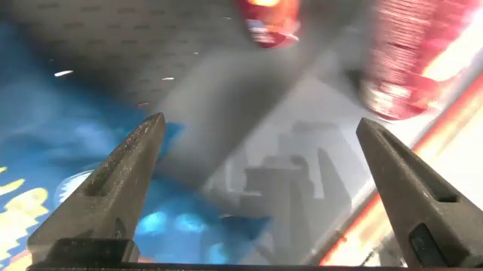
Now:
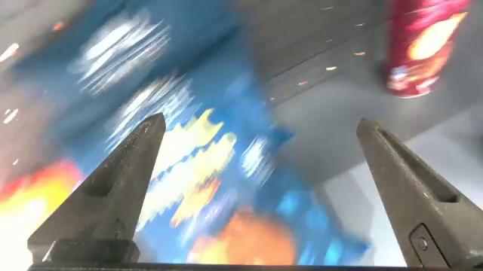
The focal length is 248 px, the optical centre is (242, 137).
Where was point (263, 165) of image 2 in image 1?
hidden
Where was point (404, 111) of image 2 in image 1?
[277, 63]
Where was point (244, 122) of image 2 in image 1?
[36, 162]
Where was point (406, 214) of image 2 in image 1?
on the gripper
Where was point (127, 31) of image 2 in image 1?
out of view
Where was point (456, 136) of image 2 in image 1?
[326, 75]
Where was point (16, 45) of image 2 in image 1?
out of view
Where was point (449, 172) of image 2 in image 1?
[326, 115]
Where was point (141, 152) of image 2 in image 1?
on the gripper
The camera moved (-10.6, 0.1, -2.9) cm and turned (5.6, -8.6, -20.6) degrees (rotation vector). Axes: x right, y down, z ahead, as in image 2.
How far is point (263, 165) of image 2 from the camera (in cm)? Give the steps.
Same point in image 1: hidden, so can't triangulate
Estimated depth ≈ 18.5 cm
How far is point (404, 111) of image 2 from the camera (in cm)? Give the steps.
Same point in image 1: (277, 63)
Lens distortion: small
Corrected for the turn = (277, 63) rotated by (-5.6, 8.6, 20.6) degrees = (334, 110)
Disparity in x = 334 - 404 = -70 px
Pixels from centre = 334 - 242 = 92 px
Depth = (focal length · move right - pixels from centre · move ahead) / disparity = (248 · (-10.6) - 92 · (-2.9)) / (-70) = (-2628.8 - (-266.8)) / (-70) = -2362 / (-70) = 33.7 cm
